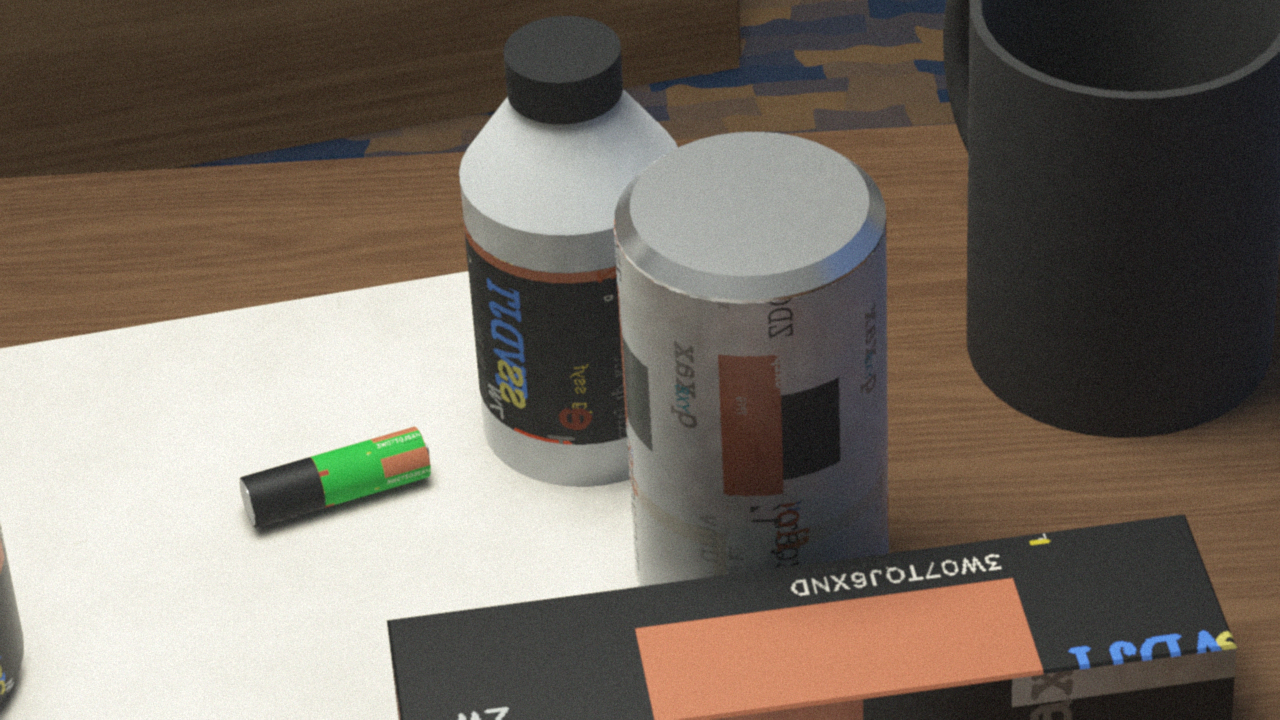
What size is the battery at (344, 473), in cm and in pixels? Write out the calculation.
Physical size ≈ 5.2 cm
Edges: (243, 503), (428, 449)
Apparent size = sqrt((428 - 243)^2 + (503 - 449)^2) = 193 px
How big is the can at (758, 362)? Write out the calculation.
Physical size ≈ 10.9 cm
Edges: (744, 132), (771, 568)
Apparent size = sqrt((771 - 744)^2 + (568 - 132)^2) = 437 px
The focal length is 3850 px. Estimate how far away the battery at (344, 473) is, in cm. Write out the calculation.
Distance from the camera = focal length * physical size / apparent size = 3850 * 5.2 / 193 = 103.7 cm
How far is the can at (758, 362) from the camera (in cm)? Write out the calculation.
Distance from the camera = focal length * physical size / apparent size = 3850 * 10.9 / 437 = 96.0 cm
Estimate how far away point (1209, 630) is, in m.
0.926
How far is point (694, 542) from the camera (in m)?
0.962
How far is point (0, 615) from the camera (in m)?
0.966
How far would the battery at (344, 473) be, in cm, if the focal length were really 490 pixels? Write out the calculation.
Distance from the camera = focal length * physical size / apparent size = 490 * 5.2 / 193 = 13.2 cm
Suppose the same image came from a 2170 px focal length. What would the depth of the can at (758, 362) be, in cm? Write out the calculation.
Distance from the camera = focal length * physical size / apparent size = 2170 * 10.9 / 437 = 54.1 cm
